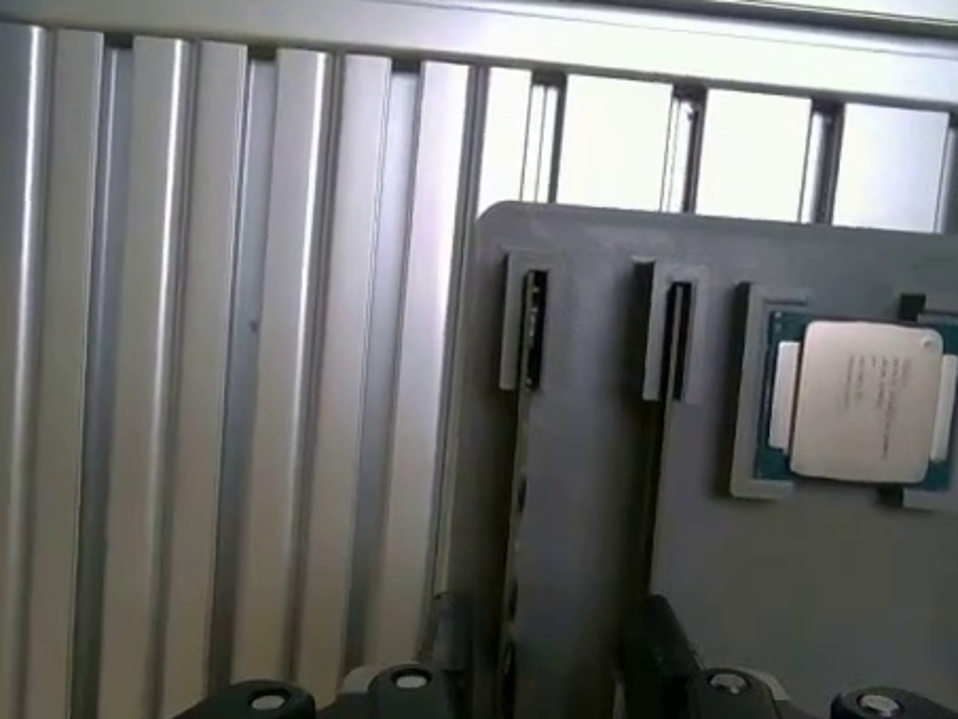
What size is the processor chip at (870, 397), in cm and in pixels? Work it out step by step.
Actual span ~ 4.2 cm
Edge pixels: (864, 481), (877, 323)
Span in pixels = sqrt((877 - 864)**2 + (481 - 323)**2) = 159 px
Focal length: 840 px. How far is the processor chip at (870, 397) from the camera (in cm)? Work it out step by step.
Distance = focal length * actual span / span in pixels = 840 * 4.2 / 159 = 22.2 cm
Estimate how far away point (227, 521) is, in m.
0.241
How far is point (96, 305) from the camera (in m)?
0.235
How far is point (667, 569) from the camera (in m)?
0.236
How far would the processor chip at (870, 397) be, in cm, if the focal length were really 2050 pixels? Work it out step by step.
Distance = focal length * actual span / span in pixels = 2050 * 4.2 / 159 = 54.2 cm
